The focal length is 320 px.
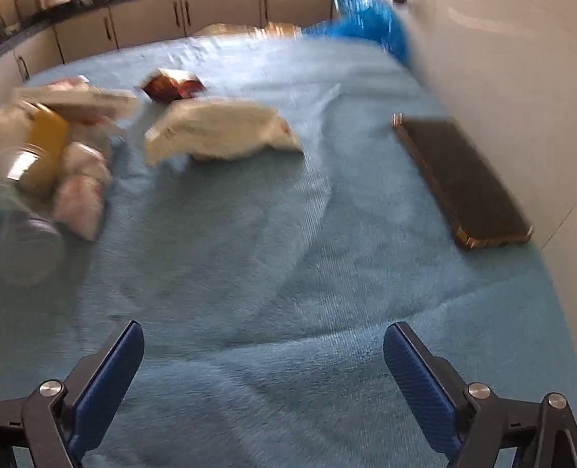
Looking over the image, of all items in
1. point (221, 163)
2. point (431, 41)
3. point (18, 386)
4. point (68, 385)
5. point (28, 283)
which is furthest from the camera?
point (431, 41)

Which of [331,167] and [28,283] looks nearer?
[28,283]

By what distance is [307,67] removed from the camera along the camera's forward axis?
395 millimetres

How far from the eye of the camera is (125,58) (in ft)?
1.452

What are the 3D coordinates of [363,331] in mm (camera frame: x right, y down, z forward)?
(41, 52, 159)

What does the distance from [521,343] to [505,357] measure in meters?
0.019

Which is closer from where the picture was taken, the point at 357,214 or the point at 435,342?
the point at 435,342

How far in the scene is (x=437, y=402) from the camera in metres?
0.071

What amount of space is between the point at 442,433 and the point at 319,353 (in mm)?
90

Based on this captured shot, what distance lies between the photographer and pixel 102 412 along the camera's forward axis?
6.6cm

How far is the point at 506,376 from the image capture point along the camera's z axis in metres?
0.140

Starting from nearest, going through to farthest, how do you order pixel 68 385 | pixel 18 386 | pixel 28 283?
pixel 68 385 < pixel 18 386 < pixel 28 283

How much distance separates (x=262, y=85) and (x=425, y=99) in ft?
0.698

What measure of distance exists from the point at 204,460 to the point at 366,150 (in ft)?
0.852

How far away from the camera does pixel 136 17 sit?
1.122 m

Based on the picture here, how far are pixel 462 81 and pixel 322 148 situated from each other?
1.256 ft

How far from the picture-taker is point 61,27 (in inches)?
40.81

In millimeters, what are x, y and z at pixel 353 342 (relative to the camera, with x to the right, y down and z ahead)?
(34, 56, 155)

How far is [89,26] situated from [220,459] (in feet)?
5.880

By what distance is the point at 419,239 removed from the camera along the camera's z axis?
0.205 metres

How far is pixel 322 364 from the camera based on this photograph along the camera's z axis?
14.6 cm

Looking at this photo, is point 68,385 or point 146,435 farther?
point 146,435

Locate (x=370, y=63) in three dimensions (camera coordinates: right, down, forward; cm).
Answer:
(13.3, -26.4, 42.8)
